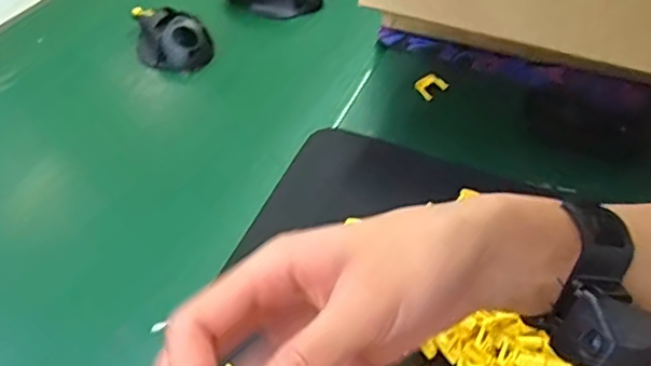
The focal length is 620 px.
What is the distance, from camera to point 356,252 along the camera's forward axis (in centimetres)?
25.2

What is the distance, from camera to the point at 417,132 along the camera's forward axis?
57.3cm

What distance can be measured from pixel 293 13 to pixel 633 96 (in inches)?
15.66

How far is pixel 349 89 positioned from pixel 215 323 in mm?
450

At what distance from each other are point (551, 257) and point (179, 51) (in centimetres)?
46.8

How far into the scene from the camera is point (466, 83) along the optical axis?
61.7 cm

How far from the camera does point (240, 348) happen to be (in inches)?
11.35

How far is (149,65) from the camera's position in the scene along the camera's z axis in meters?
0.654

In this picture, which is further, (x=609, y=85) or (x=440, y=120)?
(x=609, y=85)

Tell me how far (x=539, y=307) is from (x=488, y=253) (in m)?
0.055

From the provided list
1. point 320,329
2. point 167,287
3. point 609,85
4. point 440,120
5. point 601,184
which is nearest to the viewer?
point 320,329

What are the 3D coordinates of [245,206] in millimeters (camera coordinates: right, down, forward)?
(-88, 26, 698)

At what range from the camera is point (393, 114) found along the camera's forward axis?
600 millimetres

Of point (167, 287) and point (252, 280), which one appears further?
point (167, 287)

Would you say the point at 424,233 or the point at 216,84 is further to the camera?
the point at 216,84

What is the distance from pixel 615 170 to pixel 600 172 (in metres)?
0.015

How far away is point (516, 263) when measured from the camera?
29.7 cm

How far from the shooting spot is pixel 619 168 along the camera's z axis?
532mm

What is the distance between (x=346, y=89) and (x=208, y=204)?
20.0 centimetres

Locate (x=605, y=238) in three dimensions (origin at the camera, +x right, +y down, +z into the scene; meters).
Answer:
(0.142, 0.028, 0.303)

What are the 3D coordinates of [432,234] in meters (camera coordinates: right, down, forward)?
(0.046, 0.022, 0.264)

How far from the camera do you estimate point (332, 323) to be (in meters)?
0.238

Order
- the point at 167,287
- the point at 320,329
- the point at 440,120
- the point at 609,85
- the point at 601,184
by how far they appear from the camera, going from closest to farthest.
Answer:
the point at 320,329
the point at 601,184
the point at 440,120
the point at 609,85
the point at 167,287
